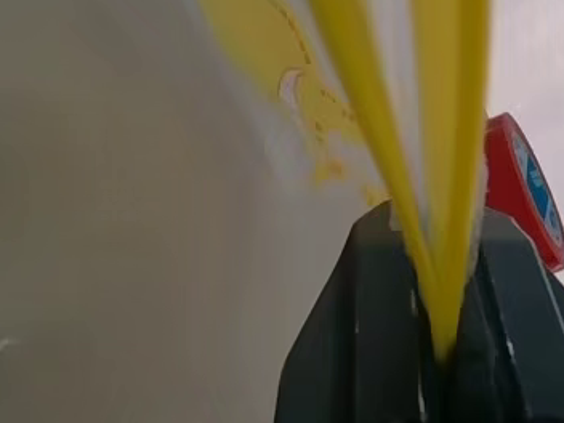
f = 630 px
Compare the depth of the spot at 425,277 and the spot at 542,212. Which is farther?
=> The spot at 542,212 is the farther one.
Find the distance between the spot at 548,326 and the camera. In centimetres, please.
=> That's 6.3 cm.
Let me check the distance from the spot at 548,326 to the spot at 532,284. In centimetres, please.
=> Just about 0.5 cm.
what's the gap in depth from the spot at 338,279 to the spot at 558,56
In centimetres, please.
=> Approximately 64.7 cm.
